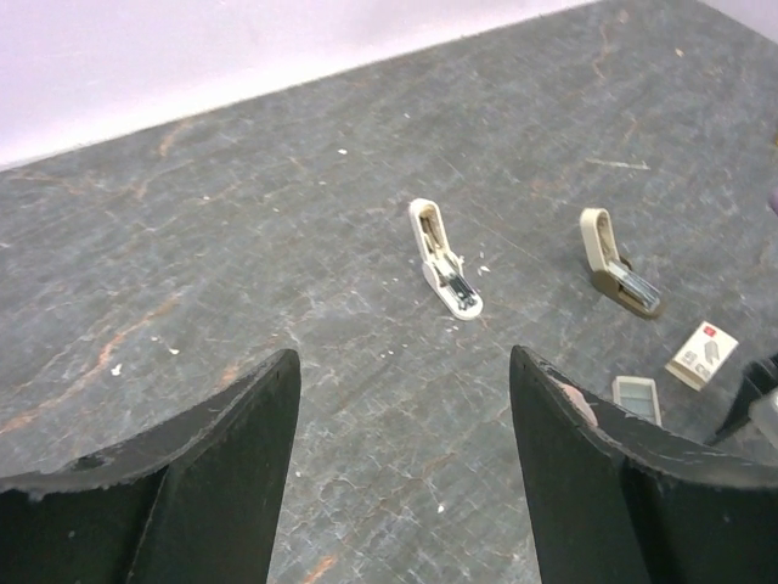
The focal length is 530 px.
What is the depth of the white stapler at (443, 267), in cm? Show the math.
Real size ≈ 11.5 cm
Edge pixels: (412, 200), (468, 320)
Size in pixels = √((468 - 412)² + (320 - 200)²) = 132 px
Distance = focal length × real size / size in pixels = 530 × 11.5 / 132 = 46.2 cm
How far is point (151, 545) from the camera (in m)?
0.06
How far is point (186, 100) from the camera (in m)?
0.65
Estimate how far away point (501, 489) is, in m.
0.38
